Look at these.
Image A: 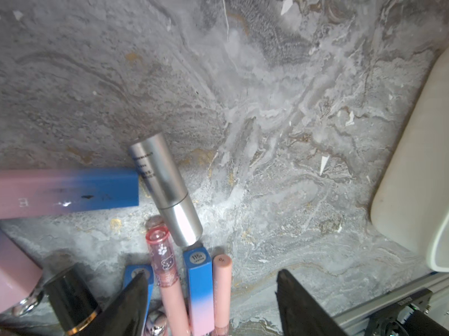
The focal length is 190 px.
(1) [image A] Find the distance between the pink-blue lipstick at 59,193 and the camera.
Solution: 96 millimetres
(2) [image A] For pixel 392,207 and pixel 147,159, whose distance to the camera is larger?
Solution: Pixel 392,207
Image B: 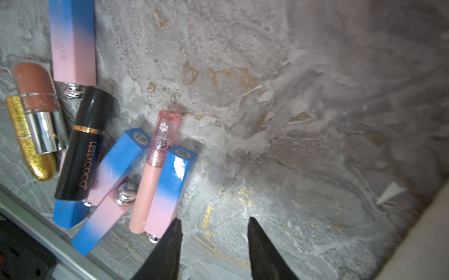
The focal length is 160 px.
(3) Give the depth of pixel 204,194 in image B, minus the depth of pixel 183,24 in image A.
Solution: 21 millimetres
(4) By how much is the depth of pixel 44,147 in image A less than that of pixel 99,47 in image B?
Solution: 30 millimetres
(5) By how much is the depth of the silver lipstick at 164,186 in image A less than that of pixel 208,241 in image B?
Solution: 29 millimetres
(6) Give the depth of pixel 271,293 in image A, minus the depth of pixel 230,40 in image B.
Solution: 100 millimetres
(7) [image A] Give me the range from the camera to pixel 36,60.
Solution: 90 millimetres
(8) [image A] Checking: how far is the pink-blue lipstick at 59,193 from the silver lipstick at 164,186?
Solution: 55 millimetres
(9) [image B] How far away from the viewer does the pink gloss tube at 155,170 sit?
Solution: 119 millimetres
